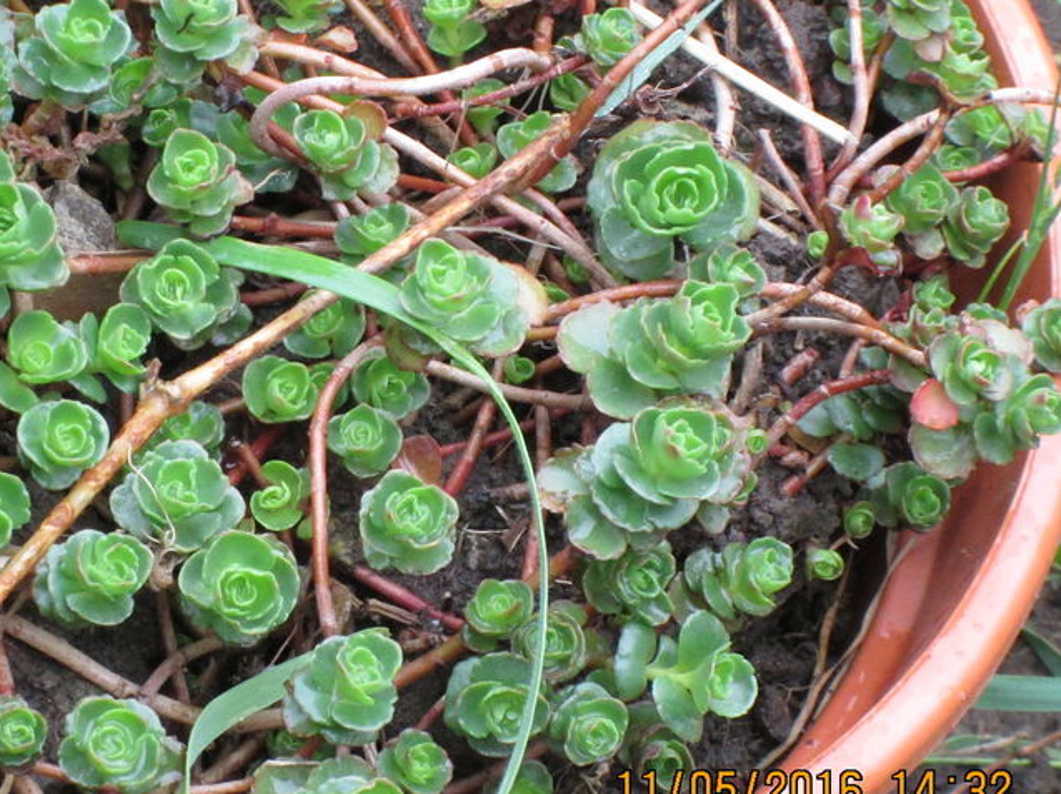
What width must the gripper clear to close on the succulent rosette at <667, 197>?
Answer: about 0.029 meters
Can you measure the succulent rosette at <667, 197> to the reddish plant stem at <252, 347>?
Answer: about 0.075 meters
From the camera, how far is the reddish plant stem at <252, 347>?
Answer: about 0.401 meters
distance from camera to the small green leaf cluster at <648, 476>?
Answer: about 0.387 meters
